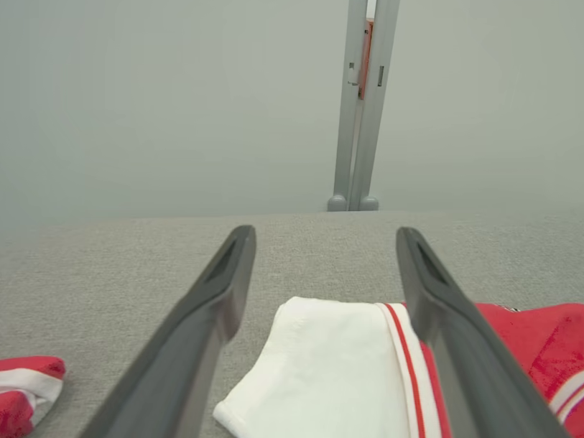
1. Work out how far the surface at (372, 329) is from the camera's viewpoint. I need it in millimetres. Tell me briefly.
222 millimetres, roughly.
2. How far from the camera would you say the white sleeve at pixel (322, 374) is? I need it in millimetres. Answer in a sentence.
I'd estimate 215 millimetres.
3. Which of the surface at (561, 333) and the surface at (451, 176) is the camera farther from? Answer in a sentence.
The more distant is the surface at (451, 176).
